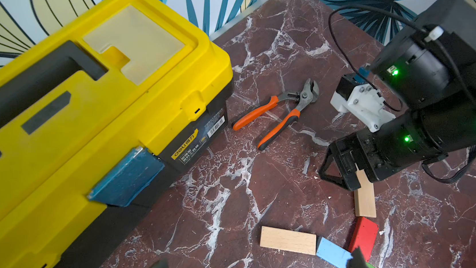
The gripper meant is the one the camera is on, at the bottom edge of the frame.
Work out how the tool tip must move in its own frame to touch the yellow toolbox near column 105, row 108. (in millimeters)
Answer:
Left by 147mm, then up by 44mm, then forward by 125mm
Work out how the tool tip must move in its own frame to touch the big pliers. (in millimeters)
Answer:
Right by 106mm, then up by 15mm, then forward by 347mm
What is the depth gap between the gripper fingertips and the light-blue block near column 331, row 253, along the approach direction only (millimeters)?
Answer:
About 147mm
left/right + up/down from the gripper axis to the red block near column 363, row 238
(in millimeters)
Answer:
Right by 177mm, then down by 164mm
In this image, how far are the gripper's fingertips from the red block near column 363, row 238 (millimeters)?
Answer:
About 291mm
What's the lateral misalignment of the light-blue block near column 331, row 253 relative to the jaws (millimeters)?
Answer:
Right by 121mm
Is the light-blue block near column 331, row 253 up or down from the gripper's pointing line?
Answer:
Down
